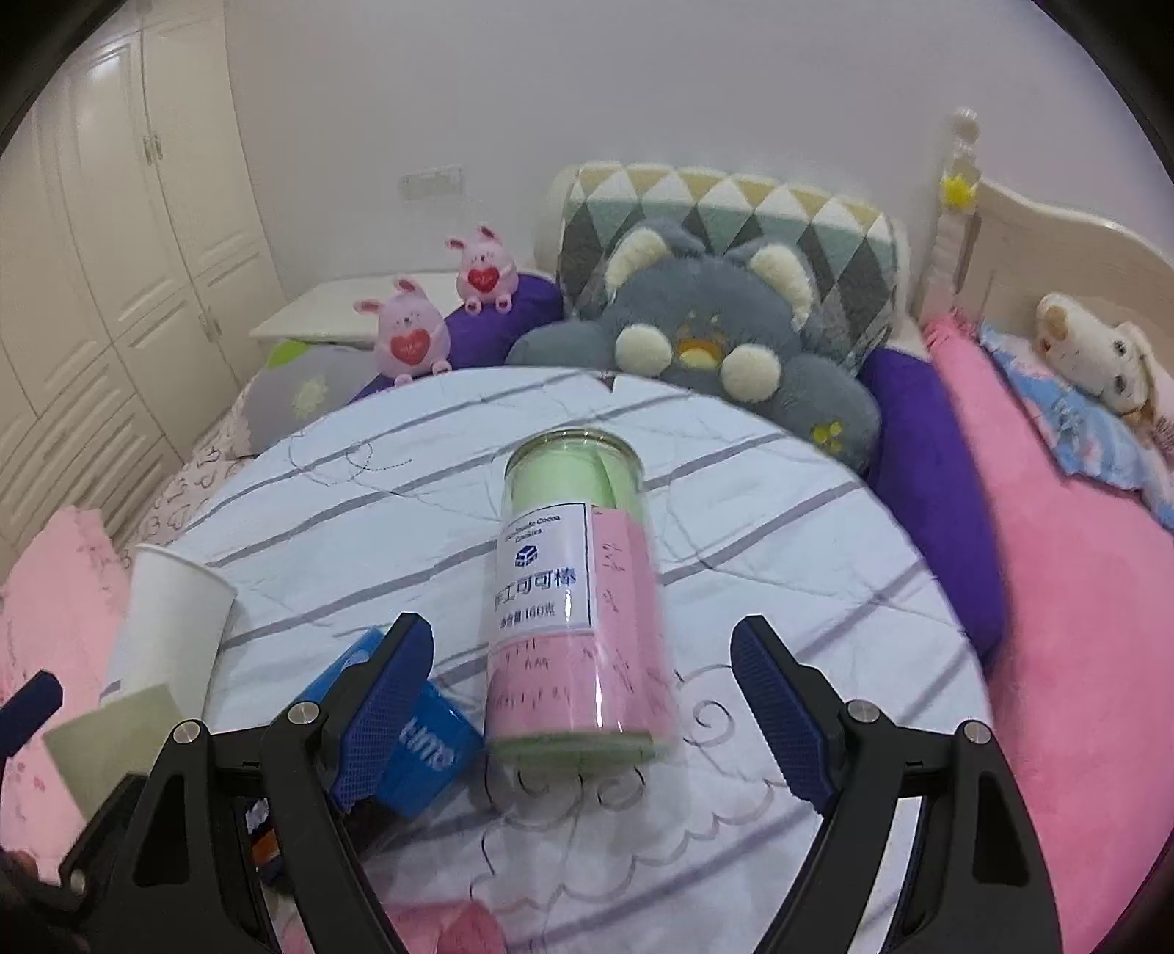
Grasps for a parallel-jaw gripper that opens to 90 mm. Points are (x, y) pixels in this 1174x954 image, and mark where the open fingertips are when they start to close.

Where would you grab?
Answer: [[478, 592], [679, 583]]

